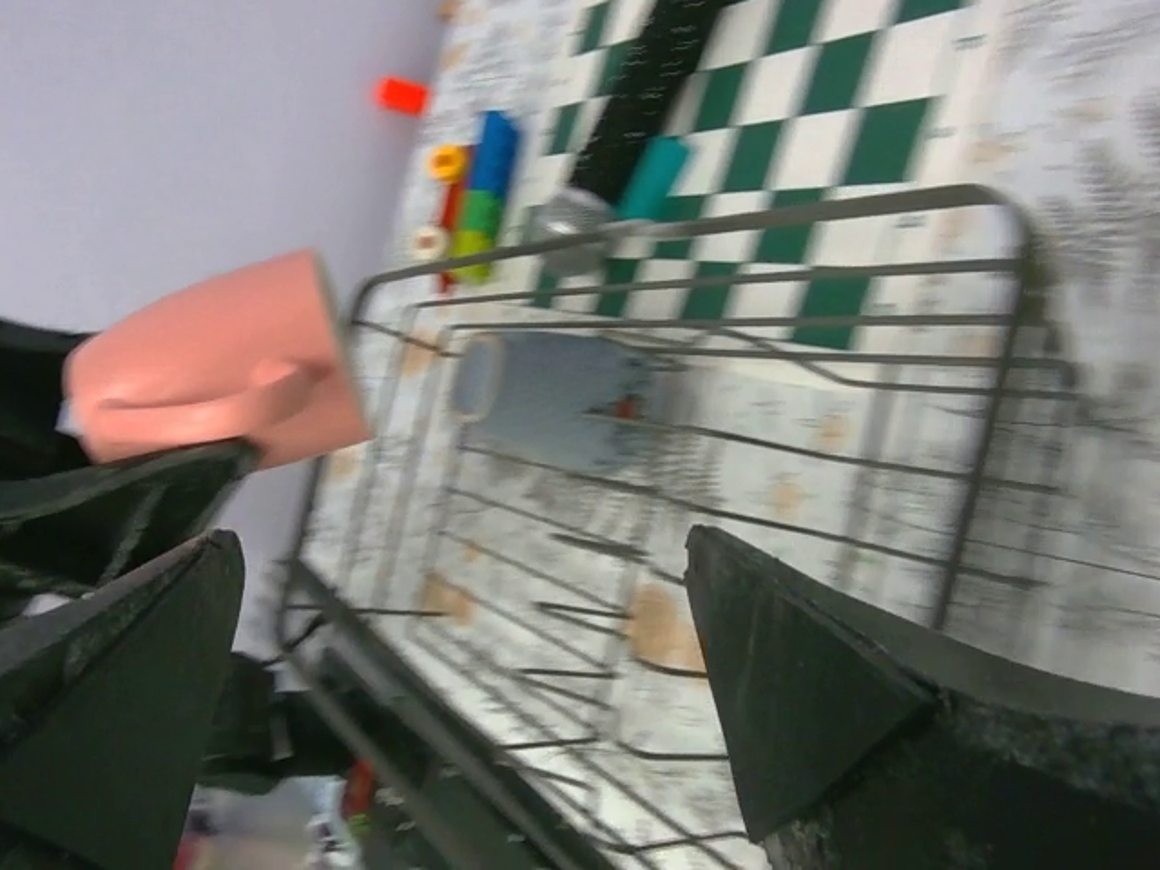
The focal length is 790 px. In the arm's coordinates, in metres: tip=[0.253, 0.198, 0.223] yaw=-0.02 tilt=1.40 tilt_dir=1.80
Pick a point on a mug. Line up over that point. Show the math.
Mug: pixel (537, 379)
Where the gripper would land: (1009, 635)
Offset right in the image ≈ -0.129 m
Offset up in the image ≈ 0.125 m
Image right, in the arm's axes = (cos(yaw), sin(yaw)) = (cos(-0.02), sin(-0.02)) = (1.000, -0.020)
Image up, in the arm's axes = (-sin(yaw), cos(yaw)) = (0.020, 1.000)
Move = offset right × image right + offset up × image up = -0.129 × (1.000, -0.020) + 0.125 × (0.020, 1.000) = (-0.127, 0.128) m
Target = tip + move = (0.253, 0.198) + (-0.127, 0.128) = (0.126, 0.326) m
Distance to move = √((-0.127)² + 0.128²) = 0.180 m
Lined up before moving (within 0.02 m)? 0.180 ≥ 0.02, so no
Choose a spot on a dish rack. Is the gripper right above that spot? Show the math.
Dish rack: pixel (484, 575)
Where the gripper would land: (1009, 635)
Offset right in the image ≈ -0.305 m
Offset up in the image ≈ 0.081 m
Image right, in the arm's axes = (cos(yaw), sin(yaw)) = (cos(-0.02), sin(-0.02)) = (1.000, -0.020)
Image up, in the arm's axes = (-sin(yaw), cos(yaw)) = (0.020, 1.000)
Move = offset right × image right + offset up × image up = -0.305 × (1.000, -0.020) + 0.081 × (0.020, 1.000) = (-0.303, 0.087) m
Target = tip + move = (0.253, 0.198) + (-0.303, 0.087) = (-0.050, 0.285) m
Distance to move = √((-0.303)² + 0.087²) = 0.315 m
Lined up (within 0.02 m)? 0.315 ≥ 0.02, so no
